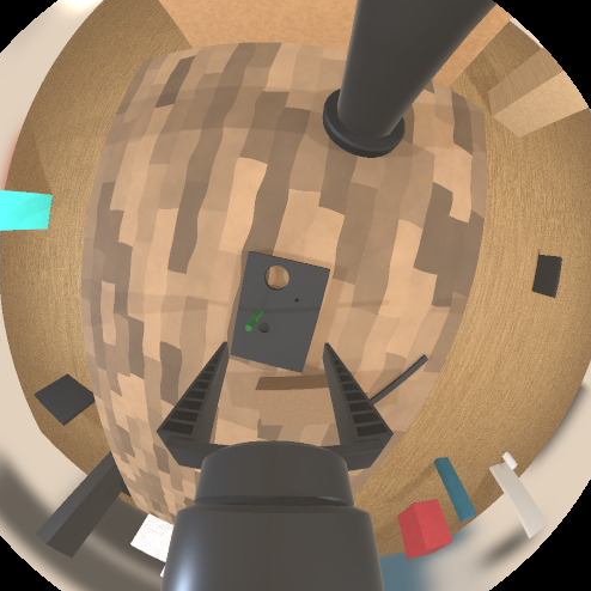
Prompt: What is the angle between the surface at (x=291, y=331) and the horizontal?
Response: 0°

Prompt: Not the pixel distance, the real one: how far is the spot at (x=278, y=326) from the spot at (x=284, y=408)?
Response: 4in

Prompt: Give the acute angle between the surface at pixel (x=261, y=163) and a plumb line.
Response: 90°

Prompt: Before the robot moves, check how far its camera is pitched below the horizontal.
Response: 79°

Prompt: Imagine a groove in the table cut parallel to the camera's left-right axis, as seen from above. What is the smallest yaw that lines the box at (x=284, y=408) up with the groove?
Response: 5°

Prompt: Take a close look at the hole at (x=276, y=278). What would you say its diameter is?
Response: 1in

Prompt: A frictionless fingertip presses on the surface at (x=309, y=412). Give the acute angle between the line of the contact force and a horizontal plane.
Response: 90°

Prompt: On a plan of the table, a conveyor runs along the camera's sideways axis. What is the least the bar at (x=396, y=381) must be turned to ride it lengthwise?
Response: 44°

